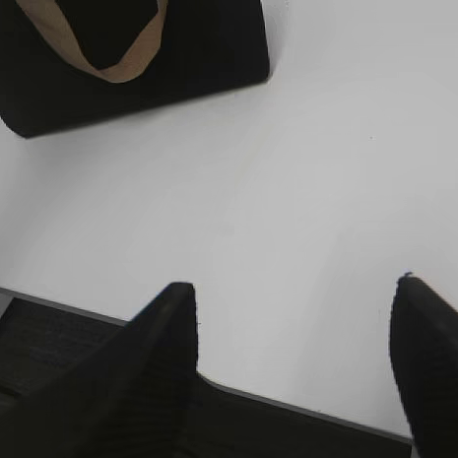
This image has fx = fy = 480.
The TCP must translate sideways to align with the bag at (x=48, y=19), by nineteen centimetres to the left.
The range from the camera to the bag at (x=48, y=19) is thirty-nine centimetres.
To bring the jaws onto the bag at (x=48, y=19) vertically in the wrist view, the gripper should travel six centimetres up.
